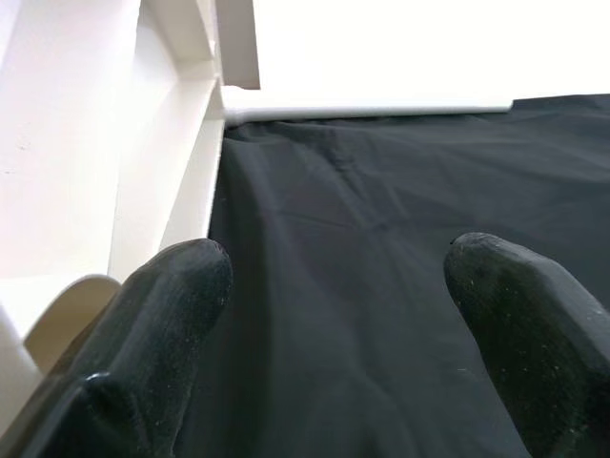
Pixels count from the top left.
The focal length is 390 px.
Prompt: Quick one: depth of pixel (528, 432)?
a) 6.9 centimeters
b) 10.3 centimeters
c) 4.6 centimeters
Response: a

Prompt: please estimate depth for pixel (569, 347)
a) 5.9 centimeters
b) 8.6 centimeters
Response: a

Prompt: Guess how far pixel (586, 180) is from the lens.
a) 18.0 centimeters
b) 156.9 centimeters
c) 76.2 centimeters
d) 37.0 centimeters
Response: d

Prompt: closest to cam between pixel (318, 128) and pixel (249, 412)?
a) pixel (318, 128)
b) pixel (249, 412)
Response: b

